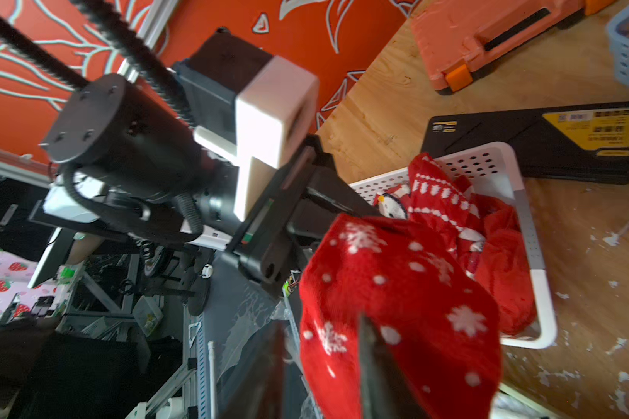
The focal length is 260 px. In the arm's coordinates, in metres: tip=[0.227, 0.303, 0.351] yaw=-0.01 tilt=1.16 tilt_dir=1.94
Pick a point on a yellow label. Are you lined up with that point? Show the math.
Yellow label: at (595, 129)
Spot straight below the gripper: (324, 332)
Error right in the image ≈ 0.167 m
Error up in the image ≈ 0.211 m
Image right, in the arm's axes = (cos(yaw), sin(yaw)) = (cos(-0.01), sin(-0.01)) = (1.000, -0.010)
Image up, in the arm's axes = (-sin(yaw), cos(yaw)) = (0.010, 1.000)
Move = error right · image right + error up · image up = 0.167 · (1.000, -0.010) + 0.211 · (0.010, 1.000) = (0.169, 0.209) m
Goal = tip + move = (0.227, 0.303) + (0.169, 0.209) = (0.396, 0.512) m
Length of the move = √(0.169² + 0.209²) = 0.269 m
Lined up (within 0.02 m)? 0.269 ≥ 0.02, so no
